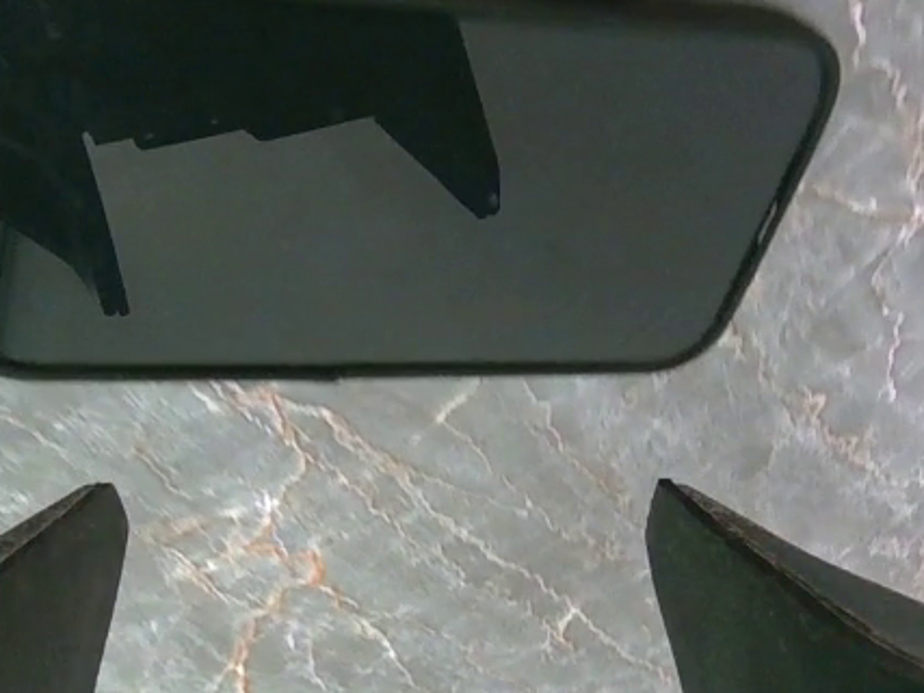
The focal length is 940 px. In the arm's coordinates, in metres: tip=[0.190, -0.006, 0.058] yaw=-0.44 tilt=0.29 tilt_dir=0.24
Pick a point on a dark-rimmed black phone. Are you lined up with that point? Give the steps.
Dark-rimmed black phone: pixel (371, 152)
Where the gripper would land: (337, 350)
Gap right in the image ≈ 0.007 m
Gap up in the image ≈ 0.041 m
Image right, in the arm's axes = (cos(yaw), sin(yaw)) = (cos(-0.44), sin(-0.44)) = (0.905, -0.426)
Image up, in the arm's axes = (-sin(yaw), cos(yaw)) = (0.426, 0.905)
Move = gap right * image right + gap up * image up = 0.007 * (0.905, -0.426) + 0.041 * (0.426, 0.905) = (0.024, 0.034) m
New position = tip + move = (0.190, -0.006) + (0.024, 0.034) = (0.214, 0.028) m
Distance to move = sqrt(0.024^2 + 0.034^2) = 0.042 m
Lined up (within 0.02 m)? 0.042 >= 0.02, so no
